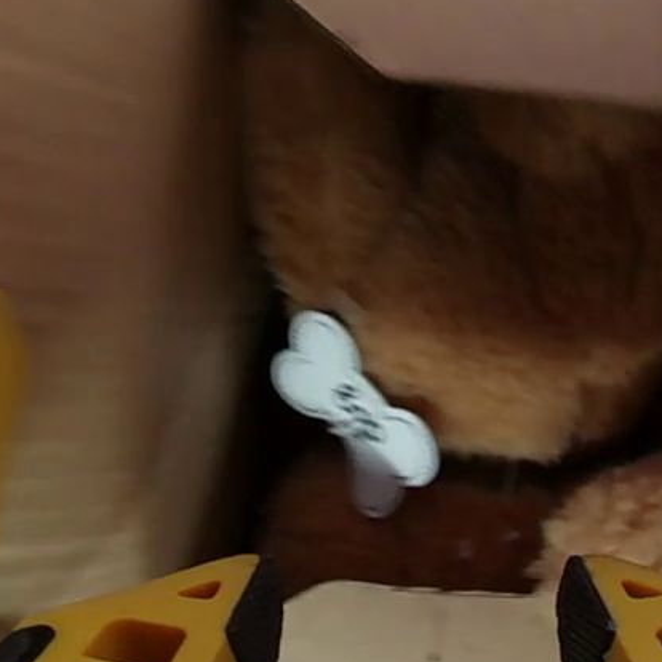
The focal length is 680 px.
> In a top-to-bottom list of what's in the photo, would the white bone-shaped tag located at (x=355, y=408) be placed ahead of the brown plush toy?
no
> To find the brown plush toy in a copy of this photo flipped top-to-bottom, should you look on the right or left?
right
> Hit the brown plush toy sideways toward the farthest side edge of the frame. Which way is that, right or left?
left
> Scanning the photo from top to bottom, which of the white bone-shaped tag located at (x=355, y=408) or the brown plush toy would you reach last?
the white bone-shaped tag
